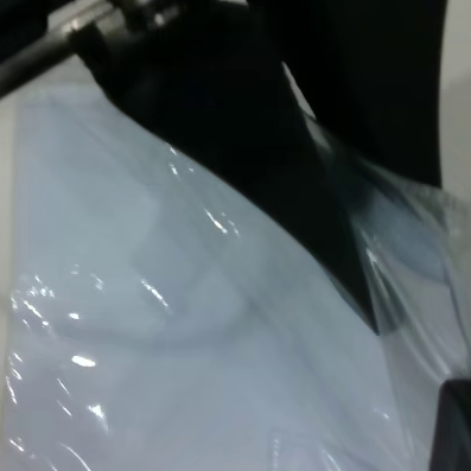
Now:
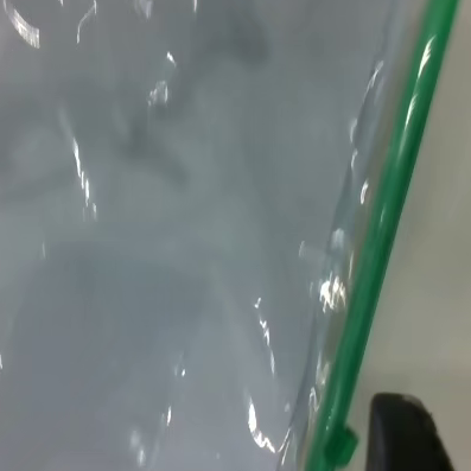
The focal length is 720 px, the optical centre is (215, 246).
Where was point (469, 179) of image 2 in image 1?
out of view
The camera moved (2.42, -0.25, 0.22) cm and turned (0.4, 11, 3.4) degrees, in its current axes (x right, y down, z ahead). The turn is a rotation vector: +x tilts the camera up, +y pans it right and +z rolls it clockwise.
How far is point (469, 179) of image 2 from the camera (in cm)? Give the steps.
Same point in image 1: out of view, so can't triangulate
Estimated depth ≈ 25.0 cm
